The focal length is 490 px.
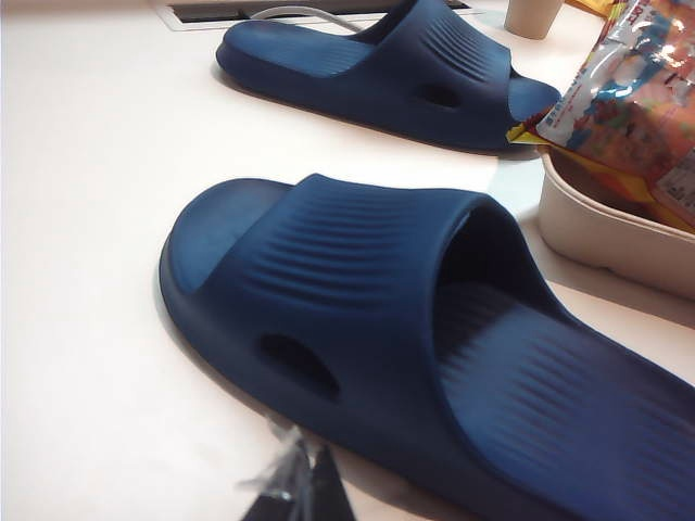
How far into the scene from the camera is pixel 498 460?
0.16 meters

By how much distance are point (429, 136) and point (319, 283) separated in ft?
0.76

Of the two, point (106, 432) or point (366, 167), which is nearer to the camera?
point (106, 432)

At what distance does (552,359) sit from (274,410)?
11.7cm

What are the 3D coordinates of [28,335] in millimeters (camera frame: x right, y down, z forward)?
(-138, 31, 209)

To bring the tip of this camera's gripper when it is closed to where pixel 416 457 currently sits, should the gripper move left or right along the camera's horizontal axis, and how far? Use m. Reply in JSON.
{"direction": "right", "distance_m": 0.029}

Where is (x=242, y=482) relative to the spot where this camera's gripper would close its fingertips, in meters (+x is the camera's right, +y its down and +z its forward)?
(-0.032, 0.041, 0.083)

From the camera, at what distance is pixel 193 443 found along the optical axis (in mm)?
186

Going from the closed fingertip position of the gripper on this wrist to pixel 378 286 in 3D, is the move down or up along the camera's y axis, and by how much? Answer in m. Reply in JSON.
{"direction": "up", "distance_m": 0.030}

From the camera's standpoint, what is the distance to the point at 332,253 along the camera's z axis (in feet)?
0.59

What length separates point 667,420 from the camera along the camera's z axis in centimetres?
19.5

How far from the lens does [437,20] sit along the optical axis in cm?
35.5

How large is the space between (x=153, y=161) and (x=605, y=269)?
0.28 metres

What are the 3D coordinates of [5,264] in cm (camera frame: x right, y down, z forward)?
(-16.7, 0.1, 23.5)

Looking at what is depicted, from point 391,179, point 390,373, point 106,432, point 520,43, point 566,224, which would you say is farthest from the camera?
point 520,43

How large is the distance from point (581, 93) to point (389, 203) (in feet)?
0.49

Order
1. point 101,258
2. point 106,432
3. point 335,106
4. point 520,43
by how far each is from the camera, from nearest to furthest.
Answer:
1. point 106,432
2. point 101,258
3. point 335,106
4. point 520,43

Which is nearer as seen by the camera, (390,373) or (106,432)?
(390,373)

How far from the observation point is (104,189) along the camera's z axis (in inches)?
11.17

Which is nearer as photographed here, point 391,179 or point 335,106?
point 391,179

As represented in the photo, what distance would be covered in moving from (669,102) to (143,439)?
296 mm

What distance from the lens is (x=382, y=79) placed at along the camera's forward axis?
13.96 inches

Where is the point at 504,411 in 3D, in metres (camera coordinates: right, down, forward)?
(0.055, 0.056, 0.186)

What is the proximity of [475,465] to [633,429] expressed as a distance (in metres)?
0.08

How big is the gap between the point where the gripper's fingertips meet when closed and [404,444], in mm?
77

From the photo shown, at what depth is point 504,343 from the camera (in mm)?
212

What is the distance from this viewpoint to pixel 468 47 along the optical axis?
0.36 m
